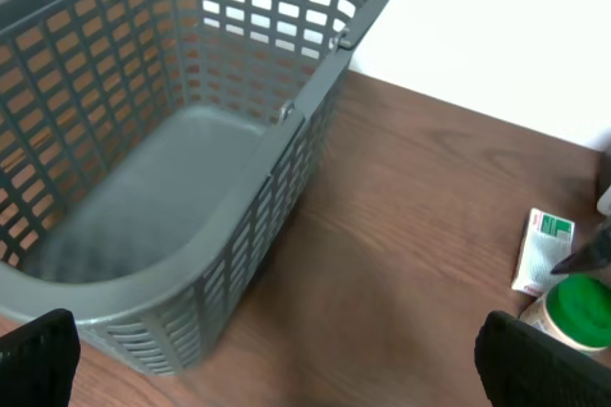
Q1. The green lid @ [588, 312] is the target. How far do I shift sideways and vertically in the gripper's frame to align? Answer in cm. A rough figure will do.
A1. right 30 / down 21

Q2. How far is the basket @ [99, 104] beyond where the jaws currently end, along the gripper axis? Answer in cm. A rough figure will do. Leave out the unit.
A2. 40

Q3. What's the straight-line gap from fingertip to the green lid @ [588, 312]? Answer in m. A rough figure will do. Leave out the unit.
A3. 0.43

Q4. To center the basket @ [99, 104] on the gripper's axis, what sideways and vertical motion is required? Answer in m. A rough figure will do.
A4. left 0.20 / down 0.05

